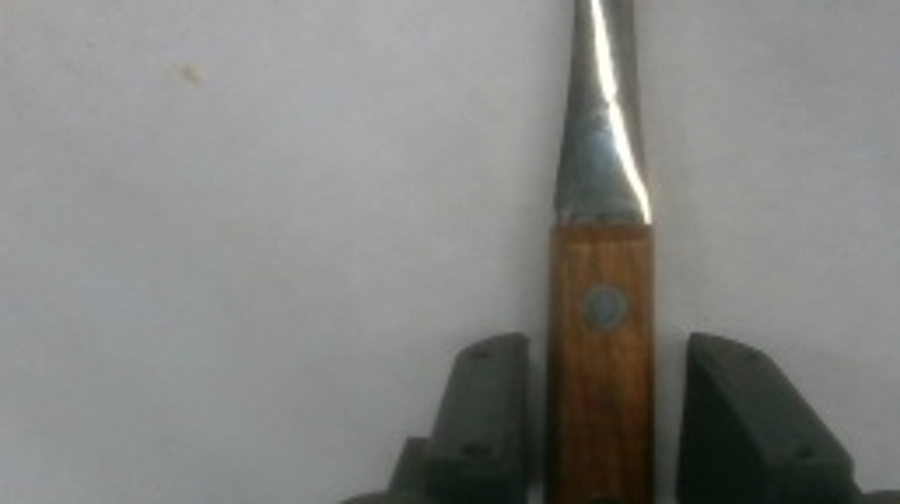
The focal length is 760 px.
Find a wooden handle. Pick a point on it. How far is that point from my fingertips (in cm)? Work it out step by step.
Where the fingertips would meet: at (598, 387), depth: about 11.2 cm
Wooden handle: at (597, 435), depth: about 8.4 cm
Forward = object depth - fingertip depth = 8.4 - 11.2 = -2.8 cm
Right of the fingertips: about -0.2 cm
Down from the fingertips: about 0.4 cm
Distance = sqrt(forward^2 + right^2 + down^2) = sqrt((-2.8)^2 + (-0.2)^2 + 0.4^2) = 2.8 cm
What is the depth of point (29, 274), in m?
0.112
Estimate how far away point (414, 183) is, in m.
0.110
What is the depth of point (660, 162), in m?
0.108
